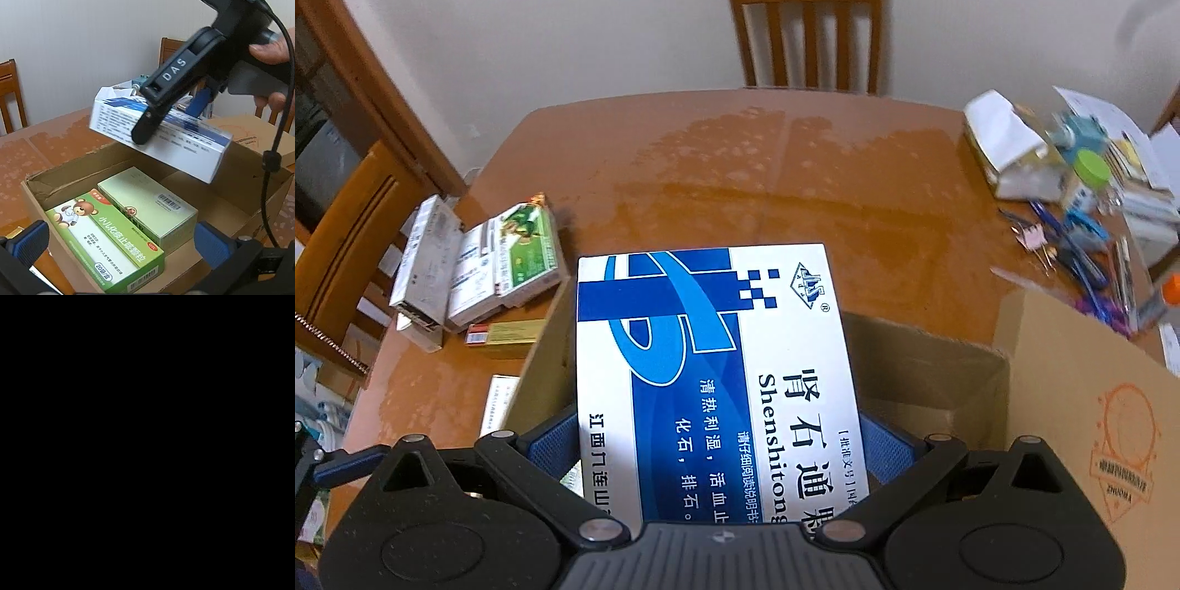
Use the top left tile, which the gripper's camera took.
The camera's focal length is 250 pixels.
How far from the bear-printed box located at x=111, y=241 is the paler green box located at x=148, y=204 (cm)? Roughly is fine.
7 cm or so.
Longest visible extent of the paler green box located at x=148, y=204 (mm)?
It measures roughly 142 mm.
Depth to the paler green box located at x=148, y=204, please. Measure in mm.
Maybe 327 mm.
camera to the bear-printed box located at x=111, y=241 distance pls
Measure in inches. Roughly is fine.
Approximately 11 in.
